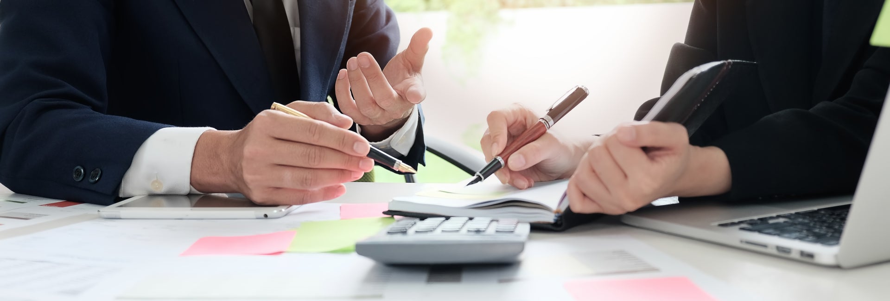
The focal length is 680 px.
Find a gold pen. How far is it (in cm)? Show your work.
Location: (373, 150)
Edge pixels: (273, 102), (416, 172)
Apparent span = √((416 − 273)² + (172 − 102)²) = 159 px
Actual span ≈ 15.9 cm
Depth = focal length × actual span ÷ apparent span = 680 × 15.9 ÷ 159 = 68.0 cm
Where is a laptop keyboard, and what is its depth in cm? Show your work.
Location: (801, 224)
Edge pixels: (719, 225), (845, 222)
Apparent span = √((845 − 719)² + (225 − 222)²) = 126 px
Actual span ≈ 9.1 cm
Depth = focal length × actual span ÷ apparent span = 680 × 9.1 ÷ 126 = 49.1 cm
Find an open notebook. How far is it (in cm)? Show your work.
Location: (485, 200)
Edge pixels: (389, 204), (562, 197)
Apparent span = √((562 − 389)² + (204 − 197)²) = 173 px
Actual span ≈ 15.5 cm
Depth = focal length × actual span ÷ apparent span = 680 × 15.5 ÷ 173 = 60.9 cm
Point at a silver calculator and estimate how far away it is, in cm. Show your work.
Location: (446, 240)
Edge pixels: (355, 246), (528, 237)
Apparent span = √((528 − 355)² + (246 − 237)²) = 173 px
Actual span ≈ 11.1 cm
Depth = focal length × actual span ÷ apparent span = 680 × 11.1 ÷ 173 = 43.6 cm
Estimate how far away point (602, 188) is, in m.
0.525
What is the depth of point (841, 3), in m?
0.704
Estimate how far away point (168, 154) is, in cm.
72.0
